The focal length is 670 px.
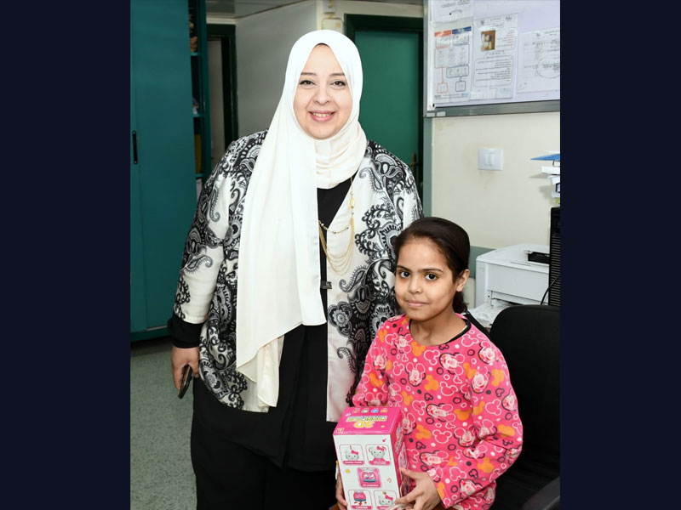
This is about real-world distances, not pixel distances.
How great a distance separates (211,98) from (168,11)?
269 centimetres

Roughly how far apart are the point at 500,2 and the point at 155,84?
2.02 meters

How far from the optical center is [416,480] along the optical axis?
4.09ft

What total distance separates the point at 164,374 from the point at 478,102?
2262 mm

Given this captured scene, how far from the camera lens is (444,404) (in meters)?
1.28

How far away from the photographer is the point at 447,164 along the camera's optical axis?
11.1 ft

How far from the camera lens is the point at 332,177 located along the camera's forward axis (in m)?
1.49

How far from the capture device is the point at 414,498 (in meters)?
1.22

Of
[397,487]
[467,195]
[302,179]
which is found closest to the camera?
[397,487]

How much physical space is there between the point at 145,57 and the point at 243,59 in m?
2.64

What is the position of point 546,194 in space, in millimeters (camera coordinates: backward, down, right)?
(-2967, -268, 908)

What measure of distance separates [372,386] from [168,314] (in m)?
2.97

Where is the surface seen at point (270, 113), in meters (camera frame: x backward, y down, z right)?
(-6.07, -1.28, -0.63)

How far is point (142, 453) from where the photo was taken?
2891 millimetres

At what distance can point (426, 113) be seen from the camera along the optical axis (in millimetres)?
3418

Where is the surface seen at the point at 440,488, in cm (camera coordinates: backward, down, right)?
(-124, 43, 18)

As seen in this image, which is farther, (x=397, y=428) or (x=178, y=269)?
(x=178, y=269)

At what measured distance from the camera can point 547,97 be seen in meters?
2.87

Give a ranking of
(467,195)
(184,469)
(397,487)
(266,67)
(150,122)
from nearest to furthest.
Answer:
(397,487), (184,469), (467,195), (150,122), (266,67)

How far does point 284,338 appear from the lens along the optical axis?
1525 mm

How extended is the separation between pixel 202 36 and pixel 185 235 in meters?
1.25

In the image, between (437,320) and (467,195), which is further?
(467,195)

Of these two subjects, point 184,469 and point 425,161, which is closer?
point 184,469
